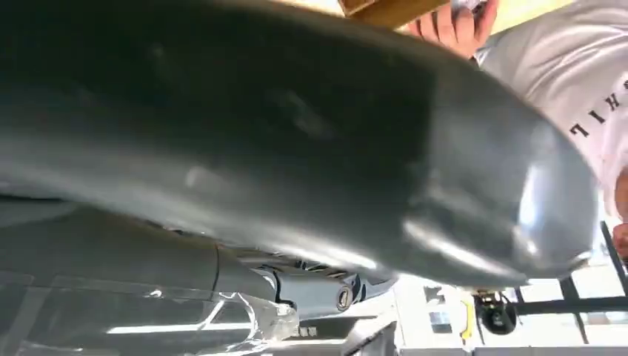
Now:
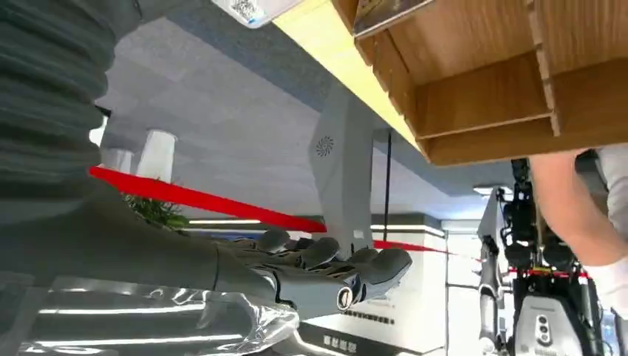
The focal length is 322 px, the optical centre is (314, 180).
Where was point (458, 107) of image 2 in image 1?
out of view
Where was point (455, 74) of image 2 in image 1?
out of view
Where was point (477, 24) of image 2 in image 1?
out of view
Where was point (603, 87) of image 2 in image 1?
out of view
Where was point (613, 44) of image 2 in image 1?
out of view
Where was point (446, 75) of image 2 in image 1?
out of view
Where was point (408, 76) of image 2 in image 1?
out of view
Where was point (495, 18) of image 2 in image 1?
out of view
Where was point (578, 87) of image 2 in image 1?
out of view
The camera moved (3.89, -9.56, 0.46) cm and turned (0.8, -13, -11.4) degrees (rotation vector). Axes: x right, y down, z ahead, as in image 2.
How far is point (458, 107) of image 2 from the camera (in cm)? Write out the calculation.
In image 1: out of view, so can't triangulate
Estimated depth: about 25.5 cm
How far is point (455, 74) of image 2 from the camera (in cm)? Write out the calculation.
In image 1: out of view, so can't triangulate
Estimated depth: about 26.4 cm
